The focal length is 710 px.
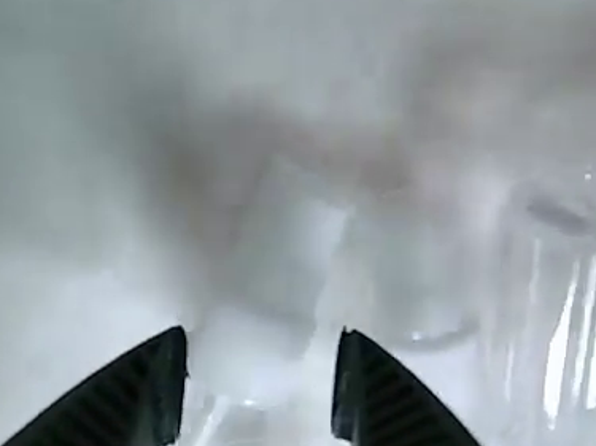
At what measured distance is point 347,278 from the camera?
0.490 feet

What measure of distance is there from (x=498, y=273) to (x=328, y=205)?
0.133ft

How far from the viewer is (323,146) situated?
13.7cm

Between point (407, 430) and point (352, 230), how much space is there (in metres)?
0.048

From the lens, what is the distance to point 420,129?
5.46 inches

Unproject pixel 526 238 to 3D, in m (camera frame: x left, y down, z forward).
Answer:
(-0.047, 0.003, 0.152)

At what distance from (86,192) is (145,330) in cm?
3.2

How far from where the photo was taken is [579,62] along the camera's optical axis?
0.457 feet

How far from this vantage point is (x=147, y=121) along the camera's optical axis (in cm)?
13.0

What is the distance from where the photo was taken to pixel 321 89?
0.437ft

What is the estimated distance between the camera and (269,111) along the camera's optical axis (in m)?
0.133

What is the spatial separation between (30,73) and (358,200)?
65mm

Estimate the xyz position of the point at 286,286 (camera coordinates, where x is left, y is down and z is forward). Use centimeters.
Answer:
(0.2, 1.3, 14.4)

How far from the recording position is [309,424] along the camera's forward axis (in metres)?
0.162

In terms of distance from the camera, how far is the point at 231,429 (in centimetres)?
16.0

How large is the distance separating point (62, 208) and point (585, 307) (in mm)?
111

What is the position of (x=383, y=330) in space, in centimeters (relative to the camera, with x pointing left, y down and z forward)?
(-1.8, 2.3, 15.4)
